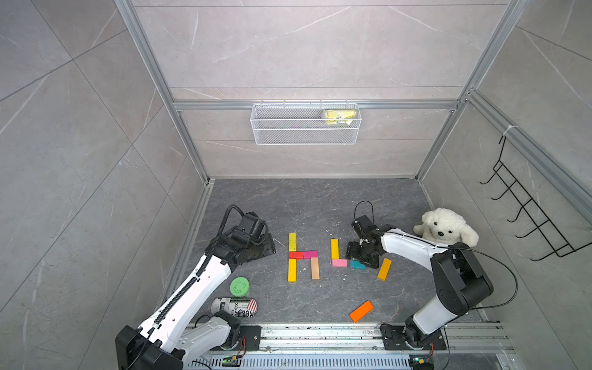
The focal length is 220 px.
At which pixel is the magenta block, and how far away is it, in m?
(307, 255), 0.946 m
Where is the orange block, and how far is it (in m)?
(367, 307), 0.810 m
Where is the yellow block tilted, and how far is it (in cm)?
(334, 242), 97.4 cm
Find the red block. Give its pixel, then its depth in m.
(292, 255), 0.953 m
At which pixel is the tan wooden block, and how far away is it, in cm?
(314, 270), 88.8 cm
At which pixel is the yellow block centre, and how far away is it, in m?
(292, 262), 0.907 m
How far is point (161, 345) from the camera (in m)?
0.385
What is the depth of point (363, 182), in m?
1.213
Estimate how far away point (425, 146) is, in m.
1.112
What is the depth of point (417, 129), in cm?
104.9
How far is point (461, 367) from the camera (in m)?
0.701
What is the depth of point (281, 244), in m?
0.977
